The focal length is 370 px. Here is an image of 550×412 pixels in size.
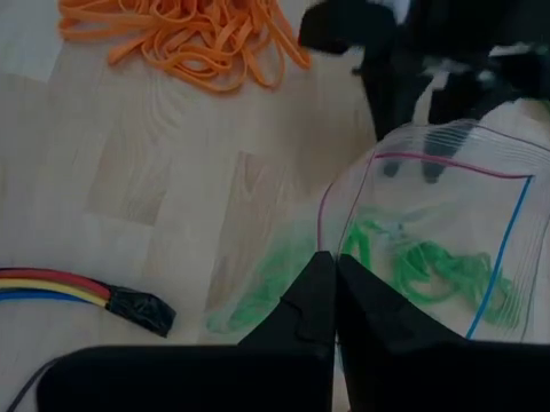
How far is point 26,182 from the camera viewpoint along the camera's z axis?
0.231 m

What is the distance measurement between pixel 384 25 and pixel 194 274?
0.188 meters

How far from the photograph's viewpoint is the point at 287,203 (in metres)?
0.274

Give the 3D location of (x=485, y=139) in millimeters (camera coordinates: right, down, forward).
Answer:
(200, -64, 342)

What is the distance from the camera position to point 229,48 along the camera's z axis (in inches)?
10.93

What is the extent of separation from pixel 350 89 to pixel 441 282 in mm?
175

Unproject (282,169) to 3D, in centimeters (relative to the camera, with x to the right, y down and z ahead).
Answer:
(0.6, -2.7, 27.8)

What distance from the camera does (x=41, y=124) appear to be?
9.43 inches

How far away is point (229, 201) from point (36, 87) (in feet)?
0.464

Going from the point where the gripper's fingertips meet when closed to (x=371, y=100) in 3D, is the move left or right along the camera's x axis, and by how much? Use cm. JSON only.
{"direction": "right", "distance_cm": 5.1}

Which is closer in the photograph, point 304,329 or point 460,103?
point 304,329

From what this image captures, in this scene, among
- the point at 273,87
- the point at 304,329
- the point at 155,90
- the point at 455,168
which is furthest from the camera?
the point at 455,168

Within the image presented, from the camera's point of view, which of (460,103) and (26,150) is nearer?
(26,150)

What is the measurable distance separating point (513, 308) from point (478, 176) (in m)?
0.119

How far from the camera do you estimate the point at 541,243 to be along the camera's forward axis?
13.26 inches

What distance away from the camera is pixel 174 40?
0.885 feet

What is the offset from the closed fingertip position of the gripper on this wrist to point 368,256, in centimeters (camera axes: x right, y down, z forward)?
(5.5, 2.0, 17.2)

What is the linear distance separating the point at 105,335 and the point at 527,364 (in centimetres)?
23.6

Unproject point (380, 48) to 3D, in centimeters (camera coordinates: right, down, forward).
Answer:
(6.0, -8.9, 20.7)

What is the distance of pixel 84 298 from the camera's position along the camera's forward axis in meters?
0.214

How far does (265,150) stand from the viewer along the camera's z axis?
0.912ft

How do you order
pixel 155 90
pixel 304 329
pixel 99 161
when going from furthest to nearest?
pixel 155 90 → pixel 99 161 → pixel 304 329

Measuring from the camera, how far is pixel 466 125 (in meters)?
0.256

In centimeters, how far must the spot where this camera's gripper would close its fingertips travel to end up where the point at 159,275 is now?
16.1

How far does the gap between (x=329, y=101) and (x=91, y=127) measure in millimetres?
176

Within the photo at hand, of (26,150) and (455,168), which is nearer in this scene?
(26,150)

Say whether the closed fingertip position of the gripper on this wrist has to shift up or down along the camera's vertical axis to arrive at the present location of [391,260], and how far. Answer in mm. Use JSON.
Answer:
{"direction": "down", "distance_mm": 23}
